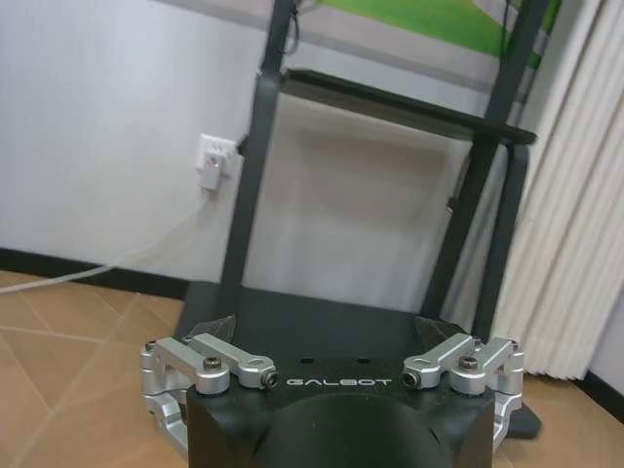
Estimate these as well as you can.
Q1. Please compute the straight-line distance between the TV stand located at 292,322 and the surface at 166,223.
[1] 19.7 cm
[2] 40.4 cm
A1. [2] 40.4 cm

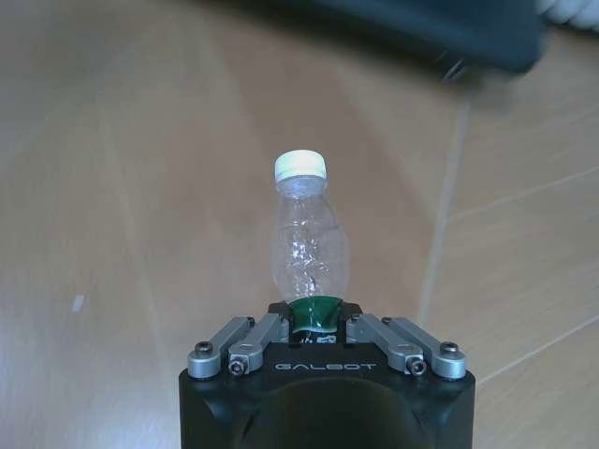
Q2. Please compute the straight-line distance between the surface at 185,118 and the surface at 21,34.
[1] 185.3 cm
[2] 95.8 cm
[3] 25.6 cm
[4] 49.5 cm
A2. [3] 25.6 cm

